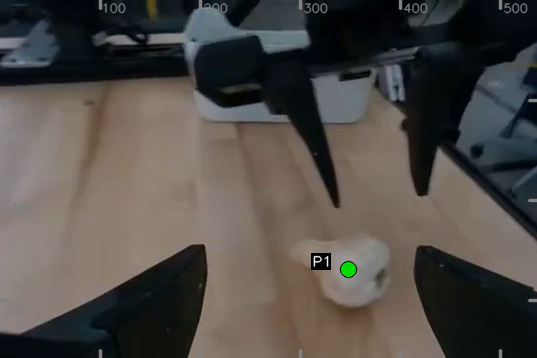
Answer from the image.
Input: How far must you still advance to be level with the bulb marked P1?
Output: Around 8.2cm forward.
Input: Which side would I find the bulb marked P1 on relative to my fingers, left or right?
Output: Easy: right.
